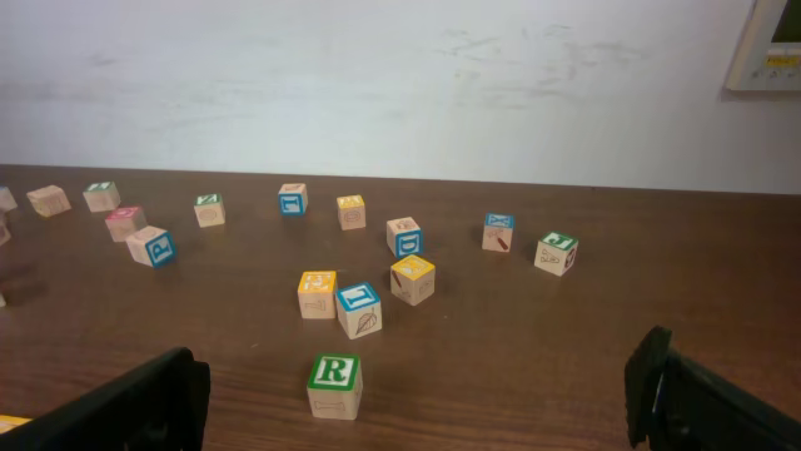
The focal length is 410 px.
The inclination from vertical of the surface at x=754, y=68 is 0 degrees.
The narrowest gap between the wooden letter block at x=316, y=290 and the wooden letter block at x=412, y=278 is 4.9 centimeters.
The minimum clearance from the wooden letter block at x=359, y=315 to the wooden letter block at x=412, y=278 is 3.1 centimeters.
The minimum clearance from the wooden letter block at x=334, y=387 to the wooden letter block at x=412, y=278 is 9.9 centimeters.
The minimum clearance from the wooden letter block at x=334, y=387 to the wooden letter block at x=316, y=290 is 7.4 centimeters.
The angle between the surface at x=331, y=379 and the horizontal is 3 degrees.
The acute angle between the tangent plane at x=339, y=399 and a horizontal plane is 89 degrees.
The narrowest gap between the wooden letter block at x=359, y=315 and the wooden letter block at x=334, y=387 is 4.7 centimeters.
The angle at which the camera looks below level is 30 degrees.
